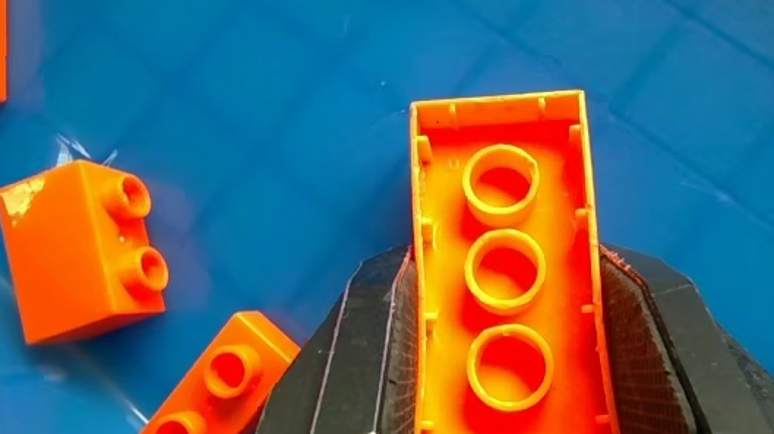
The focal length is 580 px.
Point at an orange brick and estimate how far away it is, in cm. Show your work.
Position in the image: (89, 273)
Endpoints: (67, 164), (101, 332)
Apparent span = √((101 - 67)² + (332 - 164)²) = 171 px
Actual span ≈ 3.2 cm
Distance from the camera = focal length · actual span / apparent span = 580 · 3.2 / 171 = 10.9 cm
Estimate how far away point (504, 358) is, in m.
0.092
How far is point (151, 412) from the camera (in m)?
0.114
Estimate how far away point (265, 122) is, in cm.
12.3
